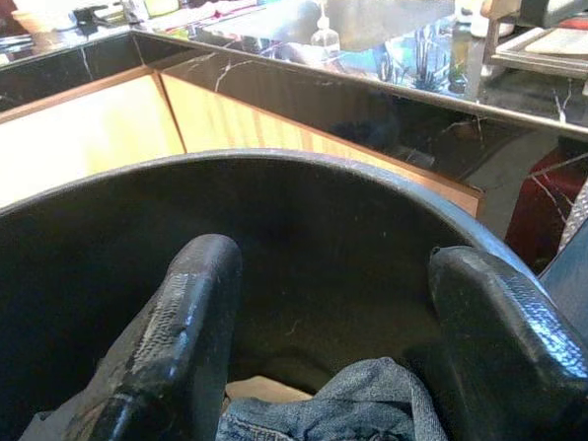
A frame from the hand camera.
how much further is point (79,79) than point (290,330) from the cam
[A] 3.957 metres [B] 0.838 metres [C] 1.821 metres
B
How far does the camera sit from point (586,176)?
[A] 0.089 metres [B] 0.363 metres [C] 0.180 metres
B
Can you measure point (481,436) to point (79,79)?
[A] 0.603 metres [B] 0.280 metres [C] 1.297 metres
C
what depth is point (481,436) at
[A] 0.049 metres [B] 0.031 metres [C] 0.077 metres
C
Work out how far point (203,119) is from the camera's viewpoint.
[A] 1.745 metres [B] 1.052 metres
B
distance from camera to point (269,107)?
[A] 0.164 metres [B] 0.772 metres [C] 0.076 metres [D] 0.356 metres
B
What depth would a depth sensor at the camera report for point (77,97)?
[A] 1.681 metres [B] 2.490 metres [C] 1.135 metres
C
